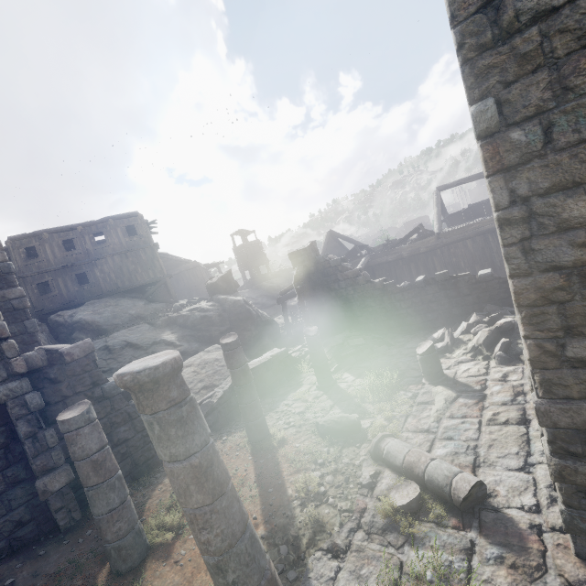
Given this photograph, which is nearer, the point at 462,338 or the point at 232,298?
the point at 462,338

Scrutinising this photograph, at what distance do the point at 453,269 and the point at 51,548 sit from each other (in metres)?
19.9

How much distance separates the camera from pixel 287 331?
23094 mm

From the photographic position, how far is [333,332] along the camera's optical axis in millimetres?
15992

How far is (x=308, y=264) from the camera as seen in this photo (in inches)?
628

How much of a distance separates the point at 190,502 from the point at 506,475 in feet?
16.9

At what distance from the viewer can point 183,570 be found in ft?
16.0

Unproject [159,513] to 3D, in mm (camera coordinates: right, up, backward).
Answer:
(-2721, -4498, -5984)

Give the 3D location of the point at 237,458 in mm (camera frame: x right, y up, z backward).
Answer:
(-1460, -4356, -7723)

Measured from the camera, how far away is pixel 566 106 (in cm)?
254

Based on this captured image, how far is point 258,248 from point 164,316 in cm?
2939

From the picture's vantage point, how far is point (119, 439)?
25.1ft

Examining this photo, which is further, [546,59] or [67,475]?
[67,475]

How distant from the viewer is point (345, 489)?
575 cm

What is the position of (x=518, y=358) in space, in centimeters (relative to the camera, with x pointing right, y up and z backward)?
(632, -183, -820)

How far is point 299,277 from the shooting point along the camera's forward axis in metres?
15.5

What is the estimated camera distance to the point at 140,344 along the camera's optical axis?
16547 mm

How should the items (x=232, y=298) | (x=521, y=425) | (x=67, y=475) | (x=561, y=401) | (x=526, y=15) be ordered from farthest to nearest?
(x=232, y=298)
(x=67, y=475)
(x=521, y=425)
(x=561, y=401)
(x=526, y=15)

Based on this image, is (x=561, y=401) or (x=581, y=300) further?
(x=561, y=401)

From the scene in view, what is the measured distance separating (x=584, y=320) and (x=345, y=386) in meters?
8.19

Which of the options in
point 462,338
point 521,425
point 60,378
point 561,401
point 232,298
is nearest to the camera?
point 561,401

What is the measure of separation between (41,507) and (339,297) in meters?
13.0

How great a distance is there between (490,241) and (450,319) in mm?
6814
